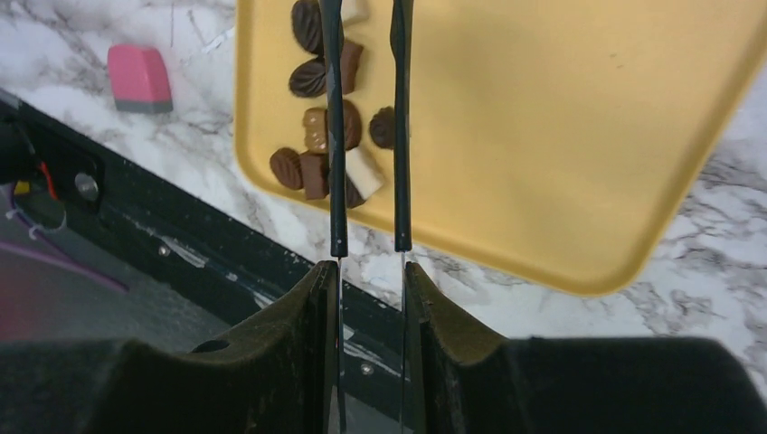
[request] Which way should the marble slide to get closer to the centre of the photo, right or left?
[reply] Left.
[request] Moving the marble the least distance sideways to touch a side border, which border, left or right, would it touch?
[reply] Right.
